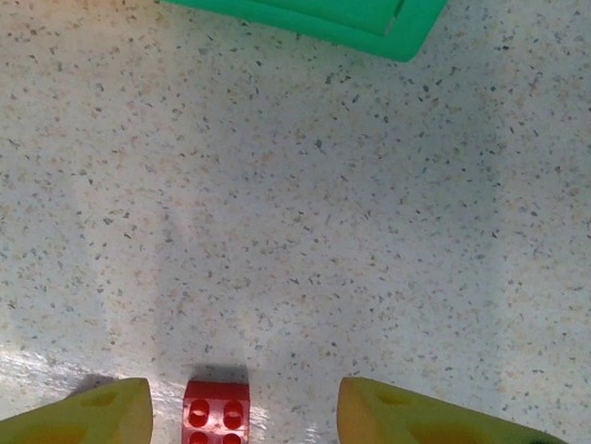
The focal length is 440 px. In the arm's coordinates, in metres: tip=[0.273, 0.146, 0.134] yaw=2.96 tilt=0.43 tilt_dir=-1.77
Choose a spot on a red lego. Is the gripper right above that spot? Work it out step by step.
Red lego: pixel (217, 441)
Spot straight below the gripper: (240, 301)
Error right in the picture ≈ -0.011 m
Error up in the picture ≈ -0.063 m
Picture right, in the arm's axes = (cos(yaw), sin(yaw)) = (cos(2.96), sin(2.96)) = (-0.984, 0.181)
Picture up, in the arm's axes = (-sin(yaw), cos(yaw)) = (-0.181, -0.984)
Move = error right * picture right + error up * picture up = -0.011 * (-0.984, 0.181) + (-0.063) * (-0.181, -0.984) = (0.022, 0.060) m
Goal = tip + move = (0.273, 0.146) + (0.022, 0.060) = (0.295, 0.206) m
Distance to move = sqrt(0.022^2 + 0.060^2) = 0.064 m
Lined up (within 0.02 m)? 0.064 >= 0.02, so no
